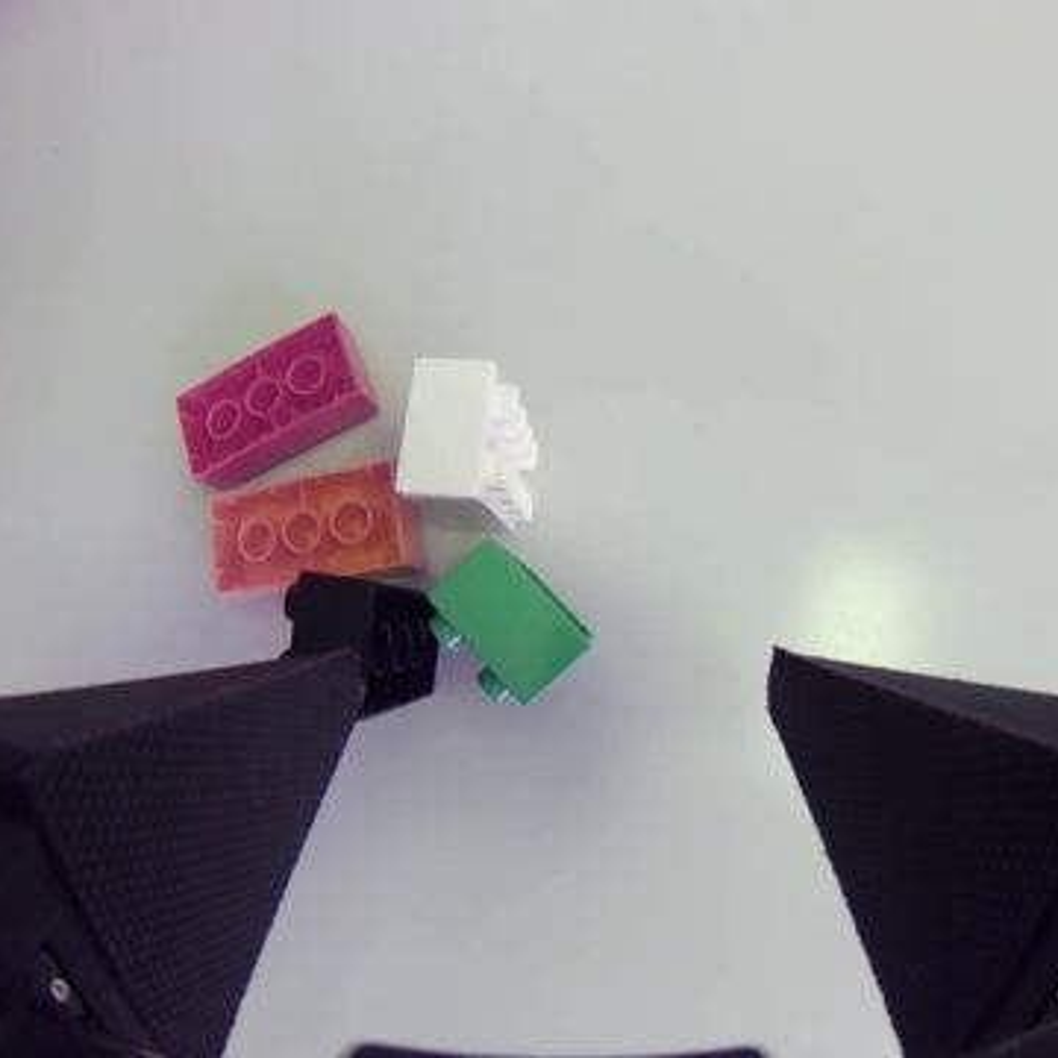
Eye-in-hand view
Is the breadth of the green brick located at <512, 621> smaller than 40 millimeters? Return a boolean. true
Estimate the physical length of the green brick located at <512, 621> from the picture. 31 millimeters
